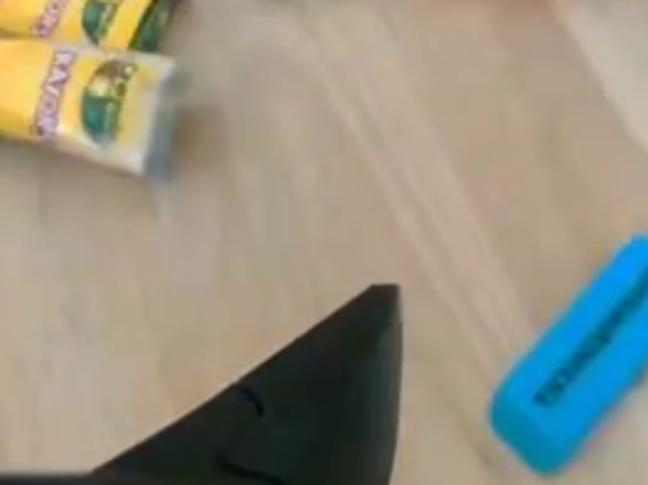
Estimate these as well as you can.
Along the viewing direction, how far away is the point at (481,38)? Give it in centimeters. 22.6 centimeters
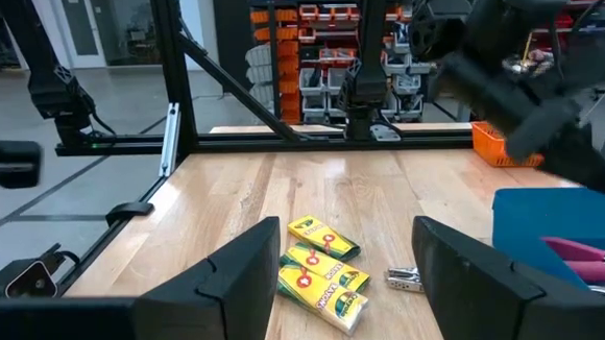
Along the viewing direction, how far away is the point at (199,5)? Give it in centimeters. 412.7 centimeters
